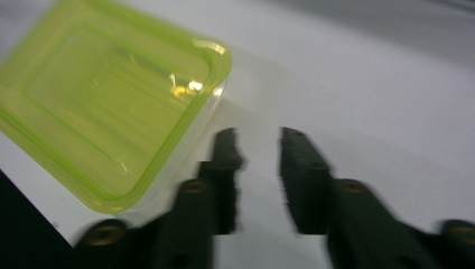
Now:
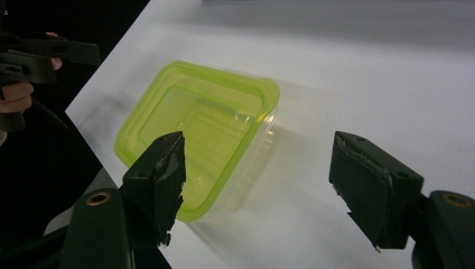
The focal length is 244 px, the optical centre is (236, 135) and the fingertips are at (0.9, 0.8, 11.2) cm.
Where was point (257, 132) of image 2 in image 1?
[203, 106]
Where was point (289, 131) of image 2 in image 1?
[236, 106]
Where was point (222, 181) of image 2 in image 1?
[159, 161]
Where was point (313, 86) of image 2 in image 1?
[264, 59]
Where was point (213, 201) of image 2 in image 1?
[147, 185]
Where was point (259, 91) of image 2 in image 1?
[206, 55]
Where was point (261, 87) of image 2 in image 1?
[209, 52]
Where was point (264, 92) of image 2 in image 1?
[213, 58]
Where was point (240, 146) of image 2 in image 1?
[181, 120]
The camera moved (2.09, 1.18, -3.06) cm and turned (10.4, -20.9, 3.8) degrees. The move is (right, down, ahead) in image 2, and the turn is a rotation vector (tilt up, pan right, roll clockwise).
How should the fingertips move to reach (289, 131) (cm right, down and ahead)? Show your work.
In image 1: (236, 106)
Lens distortion: small
Corrected for the turn = (236, 106) rotated by (-10.4, 20.9, -3.8) degrees = (329, 147)
Shift in x = 329 - 289 = 40 px
Pixels from centre = 329 - 236 = 93 px
Depth = (focal length * move right - pixels from centre * move ahead) / shift = (244 * 2.09 - 93 * (-3.06)) / 40 = (509.96 - (-284.58)) / 40 = 794.54 / 40 = 19.9 cm
Right of the camera = (x - centre x) * depth / focal length = (289 - 236) * 19.9 / 244 = 4.3 cm
Down from the camera = (y - centre y) * depth / focal length = (131 - 135) * 19.9 / 244 = -0.3 cm
Offset = (right, down, depth) - fingertips = (4.3, -0.3, 19.9) - (0.9, 0.8, 11.2) = (3.4, -1.1, 8.7) cm
Would the fingertips close on that exact spot? no
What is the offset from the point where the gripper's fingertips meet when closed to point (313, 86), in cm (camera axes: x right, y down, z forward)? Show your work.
In image 1: (264, 59)
Lens distortion: small
Corrected for the turn = (264, 59) rotated by (-10.4, 20.9, -3.8) degrees = (355, 95)
Shift in x = 355 - 313 = 42 px
Pixels from centre = 355 - 236 = 119 px
Depth = (focal length * move right - pixels from centre * move ahead) / shift = (244 * 2.09 - 119 * (-3.06)) / 42 = (509.96 - (-364.14)) / 42 = 874.1 / 42 = 20.8 cm
Right of the camera = (x - centre x) * depth / focal length = (313 - 236) * 20.8 / 244 = 6.6 cm
Down from the camera = (y - centre y) * depth / focal length = (86 - 135) * 20.8 / 244 = -4.2 cm
Offset = (right, down, depth) - fingertips = (6.6, -4.2, 20.8) - (0.9, 0.8, 11.2) = (5.7, -5.0, 9.6) cm
Would the fingertips close on that exact spot? no
